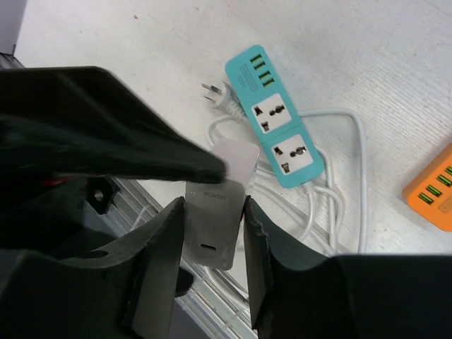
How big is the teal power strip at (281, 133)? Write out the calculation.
True size: about 15.7 cm
Opposite edges: (241, 53), (306, 181)
Apparent size = sqrt((306 - 241)^2 + (181 - 53)^2) = 144 px
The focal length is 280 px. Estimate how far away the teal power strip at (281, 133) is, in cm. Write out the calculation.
Depth = focal length * true size / apparent size = 280 * 15.7 / 144 = 30.5 cm
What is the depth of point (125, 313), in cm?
6.4
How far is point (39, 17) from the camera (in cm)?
49.9
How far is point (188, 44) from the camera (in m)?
0.372
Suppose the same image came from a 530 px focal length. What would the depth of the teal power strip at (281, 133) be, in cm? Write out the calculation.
Depth = focal length * true size / apparent size = 530 * 15.7 / 144 = 57.8 cm
